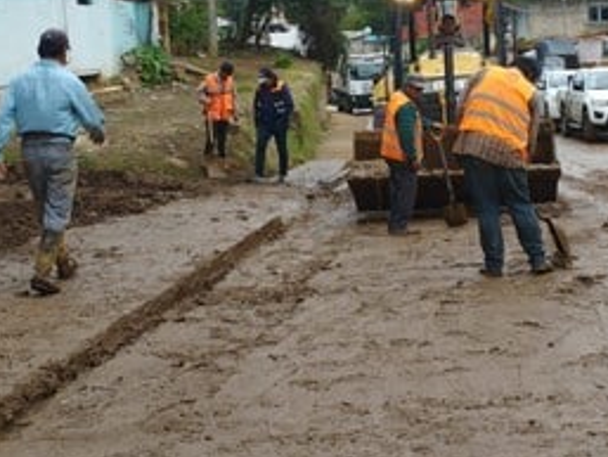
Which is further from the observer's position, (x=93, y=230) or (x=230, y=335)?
(x=93, y=230)

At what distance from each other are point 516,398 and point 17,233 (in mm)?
7017

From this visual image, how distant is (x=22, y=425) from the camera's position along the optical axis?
5.84m

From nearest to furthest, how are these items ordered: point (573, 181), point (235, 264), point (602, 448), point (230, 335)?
point (602, 448), point (230, 335), point (235, 264), point (573, 181)

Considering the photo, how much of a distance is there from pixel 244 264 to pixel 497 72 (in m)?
3.04

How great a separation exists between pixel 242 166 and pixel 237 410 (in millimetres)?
13531

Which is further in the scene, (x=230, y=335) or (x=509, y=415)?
(x=230, y=335)

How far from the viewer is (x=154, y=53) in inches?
1204

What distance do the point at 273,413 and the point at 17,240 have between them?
614 cm

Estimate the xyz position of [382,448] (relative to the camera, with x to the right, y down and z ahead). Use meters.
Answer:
(0.34, 0.95, 5.09)

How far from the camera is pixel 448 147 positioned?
12770 mm

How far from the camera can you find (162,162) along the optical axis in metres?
17.3

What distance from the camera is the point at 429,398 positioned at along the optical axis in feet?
19.0

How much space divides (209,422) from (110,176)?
1050cm

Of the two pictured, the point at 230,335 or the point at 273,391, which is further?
the point at 230,335

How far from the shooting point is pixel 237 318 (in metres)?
8.17

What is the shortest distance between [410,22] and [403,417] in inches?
414

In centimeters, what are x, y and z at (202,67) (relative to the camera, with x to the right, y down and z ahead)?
(-304, -481, 3472)

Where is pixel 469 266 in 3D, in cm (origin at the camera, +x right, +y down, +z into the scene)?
(139, 32, 967)

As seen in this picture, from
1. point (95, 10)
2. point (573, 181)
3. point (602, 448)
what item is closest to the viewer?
point (602, 448)

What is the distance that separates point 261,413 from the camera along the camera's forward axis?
575cm

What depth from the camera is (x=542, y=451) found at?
195 inches

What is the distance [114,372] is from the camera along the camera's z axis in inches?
265
